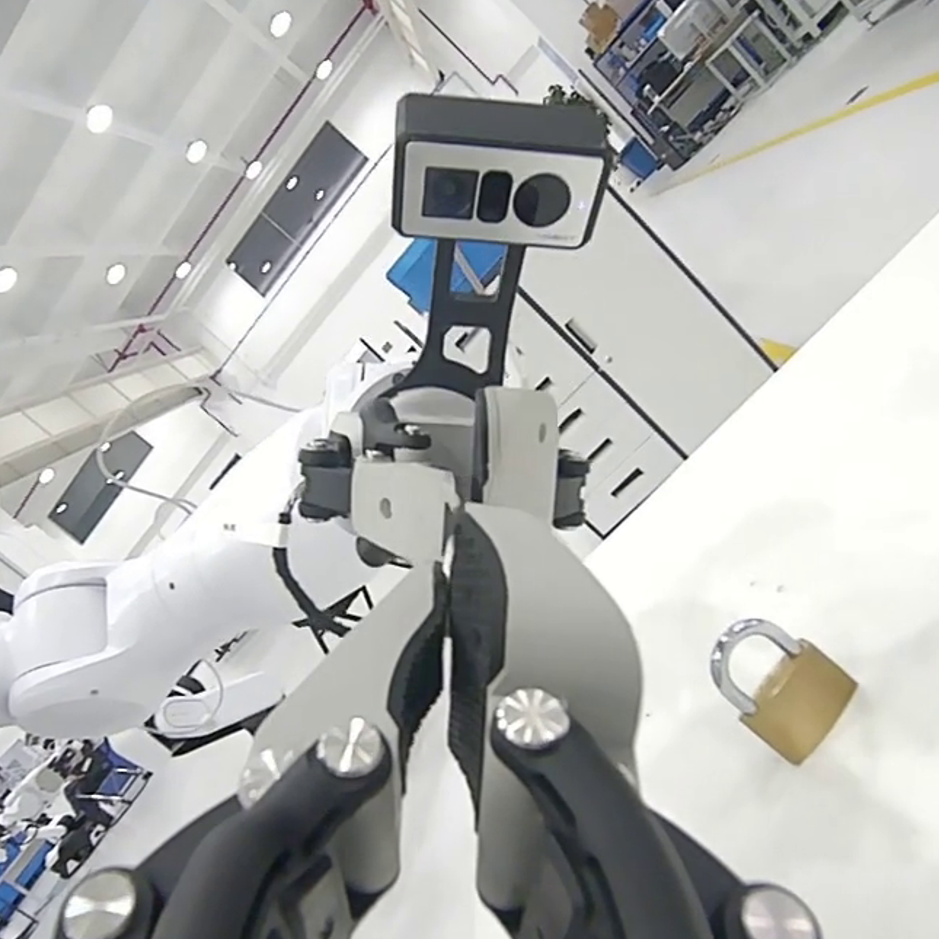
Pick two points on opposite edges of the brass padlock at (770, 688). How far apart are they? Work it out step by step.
Real size ≈ 4.3 cm
Opposite edges: (743, 723), (808, 642)
Size in the image = √((808 − 743)² + (723 − 642)²) = 104 px
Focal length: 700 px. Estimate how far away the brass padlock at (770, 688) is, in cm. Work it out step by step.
Depth = focal length × real size ÷ size in the image = 700 × 4.3 ÷ 104 = 28.9 cm
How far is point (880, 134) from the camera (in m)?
2.806
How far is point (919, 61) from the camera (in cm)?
296.7
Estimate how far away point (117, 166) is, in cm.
468.9
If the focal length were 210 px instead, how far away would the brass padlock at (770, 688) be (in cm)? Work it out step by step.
Depth = focal length × real size ÷ size in the image = 210 × 4.3 ÷ 104 = 8.7 cm
